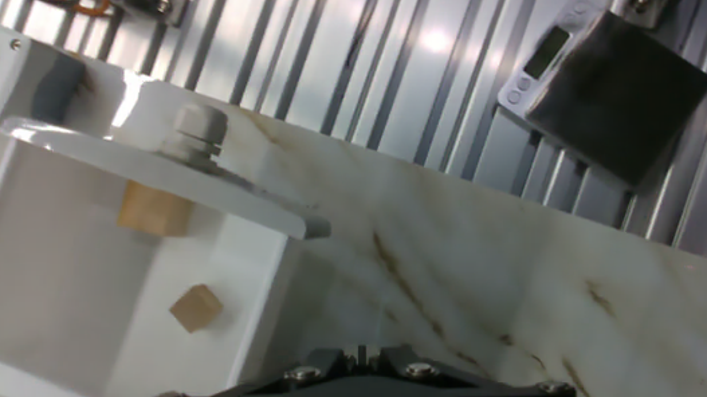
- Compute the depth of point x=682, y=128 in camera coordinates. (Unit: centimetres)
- Approximately 44.7 cm.
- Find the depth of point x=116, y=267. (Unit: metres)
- About 0.393 m.
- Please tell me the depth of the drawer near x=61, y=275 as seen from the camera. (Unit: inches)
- Close to 15.4 in.
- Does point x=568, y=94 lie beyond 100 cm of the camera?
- no
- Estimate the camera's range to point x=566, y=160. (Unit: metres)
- It's 0.469 m away.
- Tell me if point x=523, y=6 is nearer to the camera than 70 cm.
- yes
